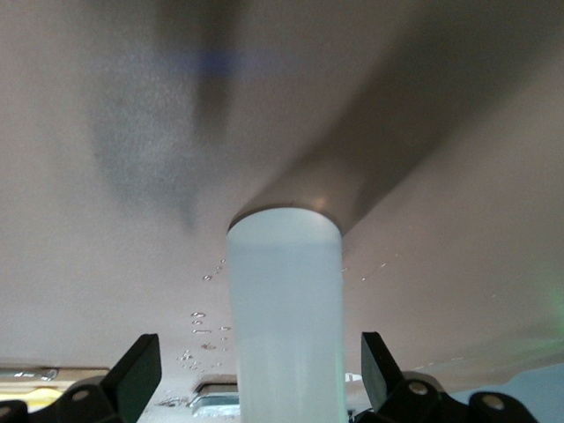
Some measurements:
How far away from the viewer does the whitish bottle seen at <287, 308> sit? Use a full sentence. The camera is separated from the whitish bottle seen at <287, 308> by 16.4cm.
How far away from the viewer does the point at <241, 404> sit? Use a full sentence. The camera is separated from the point at <241, 404> by 17.0cm.
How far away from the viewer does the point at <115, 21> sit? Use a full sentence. The camera is separated from the point at <115, 21> by 10.4cm.
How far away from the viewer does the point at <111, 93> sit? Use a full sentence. The camera is separated from the point at <111, 93> by 12.4cm.
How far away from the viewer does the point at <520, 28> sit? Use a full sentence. The camera is separated from the point at <520, 28> by 11.3cm.
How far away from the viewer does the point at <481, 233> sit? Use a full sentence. The camera is separated from the point at <481, 233> by 22.2cm.
